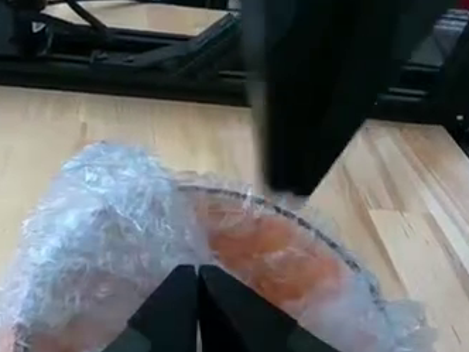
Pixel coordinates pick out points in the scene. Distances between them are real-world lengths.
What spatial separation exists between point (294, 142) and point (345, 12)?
27 mm

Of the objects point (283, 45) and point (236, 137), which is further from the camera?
point (236, 137)

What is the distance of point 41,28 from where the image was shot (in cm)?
33.3

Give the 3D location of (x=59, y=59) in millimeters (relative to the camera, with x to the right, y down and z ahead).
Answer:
(-134, -89, 337)

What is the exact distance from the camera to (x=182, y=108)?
35.2 cm

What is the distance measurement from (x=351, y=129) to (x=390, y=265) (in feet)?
0.653

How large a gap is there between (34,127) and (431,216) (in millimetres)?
269

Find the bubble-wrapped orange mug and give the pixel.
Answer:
(195, 257)

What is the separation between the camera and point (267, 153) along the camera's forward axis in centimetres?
10.7

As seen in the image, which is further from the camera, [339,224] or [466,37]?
[466,37]

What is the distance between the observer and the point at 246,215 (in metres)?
0.128

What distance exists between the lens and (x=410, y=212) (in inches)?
12.55

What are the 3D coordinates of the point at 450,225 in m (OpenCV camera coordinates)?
(0.136, 0.033, 0.318)

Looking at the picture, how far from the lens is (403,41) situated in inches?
3.76

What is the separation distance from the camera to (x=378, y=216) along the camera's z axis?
12.19 inches

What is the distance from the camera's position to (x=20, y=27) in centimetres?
31.1

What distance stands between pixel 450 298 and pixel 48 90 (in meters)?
0.294

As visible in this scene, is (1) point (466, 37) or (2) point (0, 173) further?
(1) point (466, 37)
